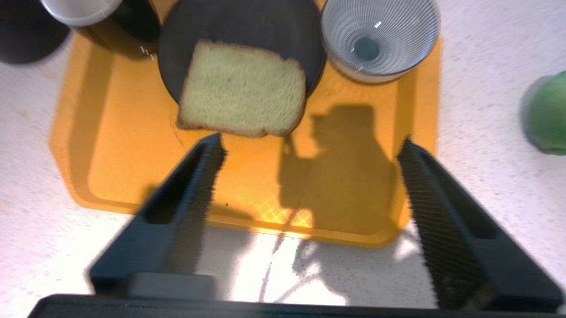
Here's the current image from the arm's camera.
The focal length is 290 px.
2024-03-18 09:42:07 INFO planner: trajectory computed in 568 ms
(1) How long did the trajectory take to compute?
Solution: 568 ms
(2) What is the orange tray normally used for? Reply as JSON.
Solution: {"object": "orange tray", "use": "holding or carrying items"}
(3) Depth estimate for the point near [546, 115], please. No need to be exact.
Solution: Around 280 mm.
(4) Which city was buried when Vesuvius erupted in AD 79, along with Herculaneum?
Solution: Pompeii
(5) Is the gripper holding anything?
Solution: No, the gripper's fingers are open and nothing is between them.
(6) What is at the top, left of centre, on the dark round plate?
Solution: It looks like a slice of bread.
